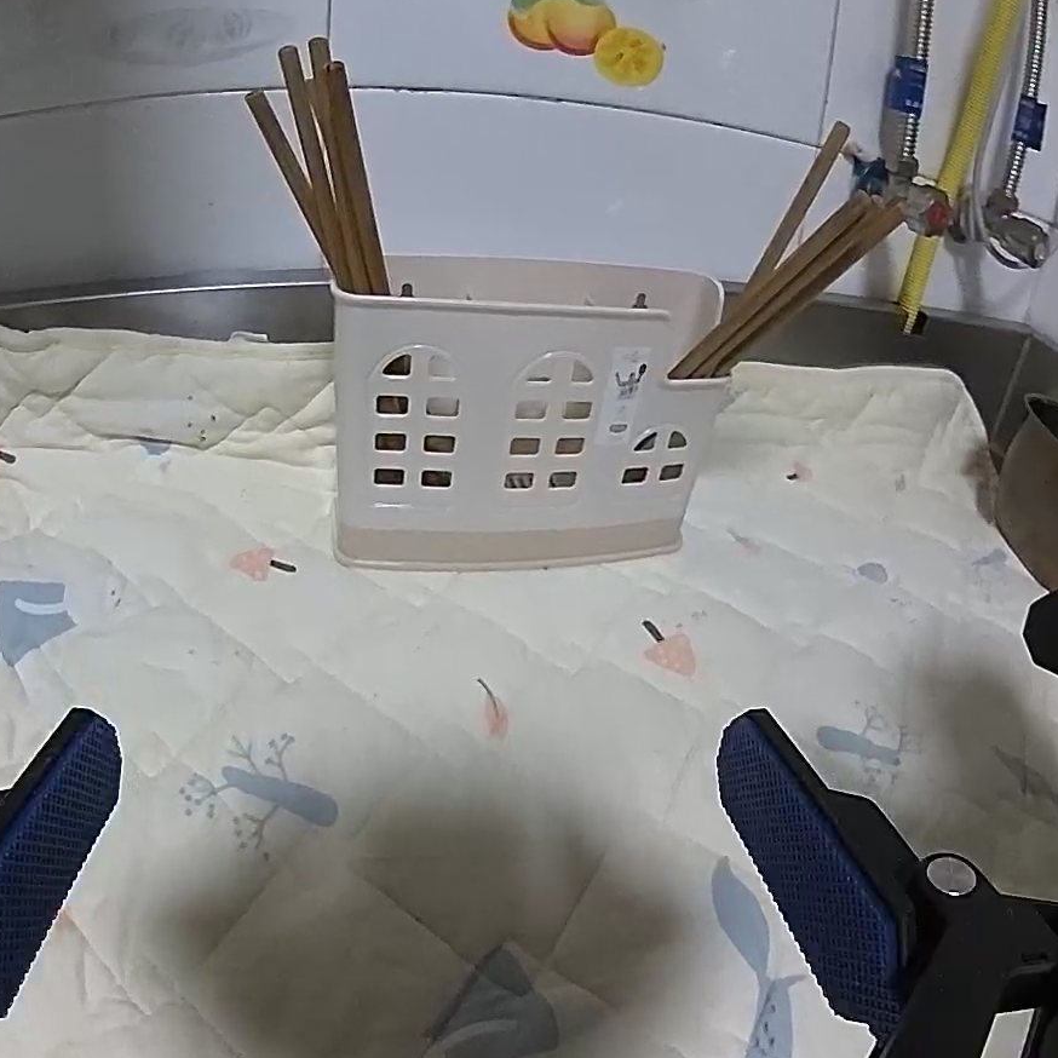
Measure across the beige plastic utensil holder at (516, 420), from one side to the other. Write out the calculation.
True span ≈ 15.4 cm
Edge pixels: (530, 260), (530, 565)
Apparent span = 565 − 260 = 305 px
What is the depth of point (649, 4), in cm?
35.1
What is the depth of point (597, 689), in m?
0.31
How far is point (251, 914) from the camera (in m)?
0.22
